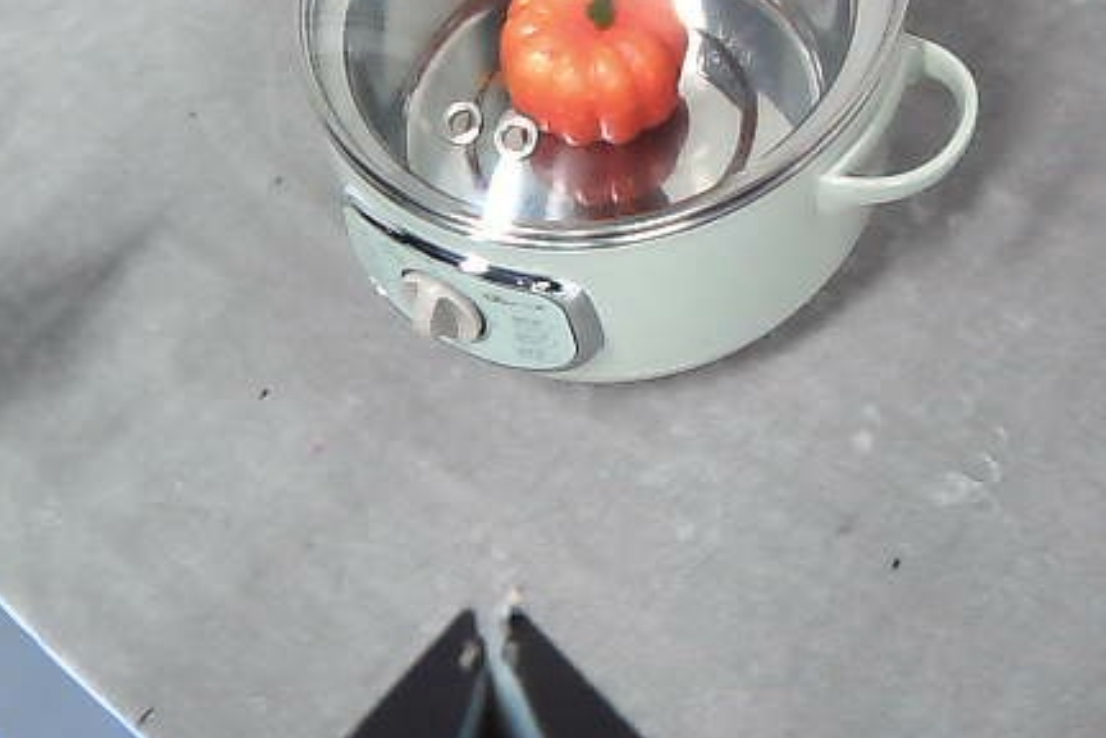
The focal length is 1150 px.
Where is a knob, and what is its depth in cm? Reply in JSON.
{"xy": [439, 311], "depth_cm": 45.9}
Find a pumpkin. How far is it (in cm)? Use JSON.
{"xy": [587, 55], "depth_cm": 47.6}
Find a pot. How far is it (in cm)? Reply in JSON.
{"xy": [633, 260], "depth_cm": 41.7}
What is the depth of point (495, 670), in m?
0.112
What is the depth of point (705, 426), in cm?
52.0
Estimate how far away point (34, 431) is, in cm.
57.4
